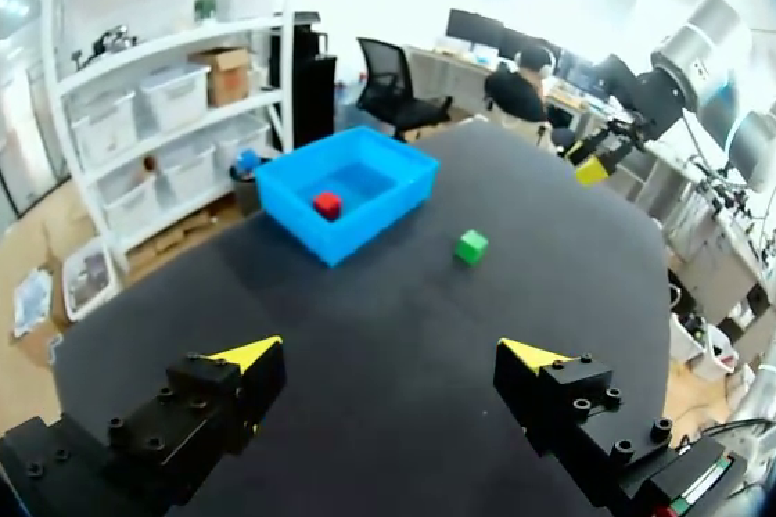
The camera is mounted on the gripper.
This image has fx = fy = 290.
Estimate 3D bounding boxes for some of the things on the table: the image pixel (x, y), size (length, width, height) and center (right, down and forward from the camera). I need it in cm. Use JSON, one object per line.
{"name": "green cube", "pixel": [471, 247], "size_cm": [3.6, 3.3, 2.7], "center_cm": [11.5, -1.1, 39.2]}

